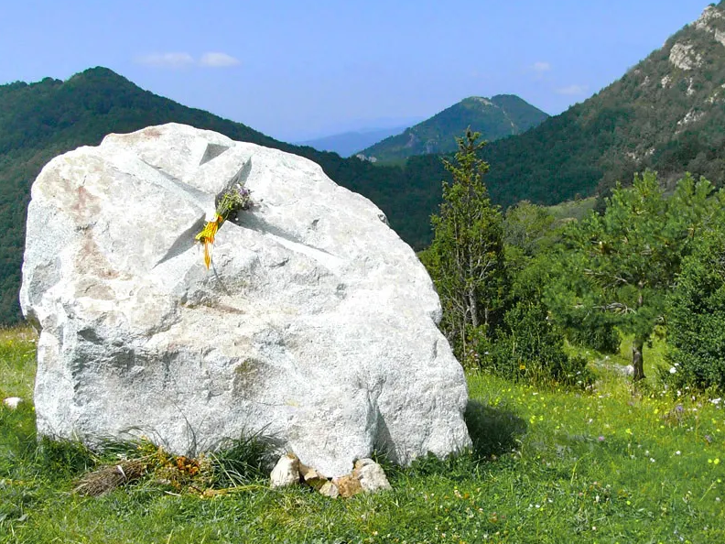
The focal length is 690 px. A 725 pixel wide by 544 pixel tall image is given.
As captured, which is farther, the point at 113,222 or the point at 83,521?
the point at 113,222

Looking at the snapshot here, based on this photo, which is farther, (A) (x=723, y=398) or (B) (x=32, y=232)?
(A) (x=723, y=398)

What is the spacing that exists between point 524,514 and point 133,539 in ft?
12.4

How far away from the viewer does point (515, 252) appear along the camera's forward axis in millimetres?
39072

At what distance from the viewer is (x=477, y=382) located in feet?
42.8

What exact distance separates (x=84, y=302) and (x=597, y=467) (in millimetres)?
6346

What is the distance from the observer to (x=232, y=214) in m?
9.65

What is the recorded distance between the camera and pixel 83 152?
9.84m

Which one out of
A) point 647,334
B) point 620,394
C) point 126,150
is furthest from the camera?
point 647,334

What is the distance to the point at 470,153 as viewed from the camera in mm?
16538

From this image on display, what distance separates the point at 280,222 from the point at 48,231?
3075 millimetres

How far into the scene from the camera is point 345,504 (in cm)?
712

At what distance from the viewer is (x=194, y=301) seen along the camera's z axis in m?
8.46

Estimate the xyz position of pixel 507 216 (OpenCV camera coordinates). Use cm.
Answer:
(1360, -523, 6402)

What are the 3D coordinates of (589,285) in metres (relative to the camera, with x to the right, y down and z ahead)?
(6.80, 0.38, 20.53)

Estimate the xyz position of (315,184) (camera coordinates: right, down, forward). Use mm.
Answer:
(-737, -1370, 10635)

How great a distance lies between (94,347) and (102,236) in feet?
5.58

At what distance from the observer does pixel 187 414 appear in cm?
798

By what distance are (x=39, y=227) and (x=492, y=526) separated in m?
6.72

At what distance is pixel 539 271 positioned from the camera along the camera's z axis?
25.4 metres

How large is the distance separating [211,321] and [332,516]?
2.77 metres

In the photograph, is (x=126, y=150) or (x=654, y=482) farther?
(x=126, y=150)

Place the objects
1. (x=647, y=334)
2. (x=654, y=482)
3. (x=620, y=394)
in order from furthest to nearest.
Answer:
(x=647, y=334)
(x=620, y=394)
(x=654, y=482)
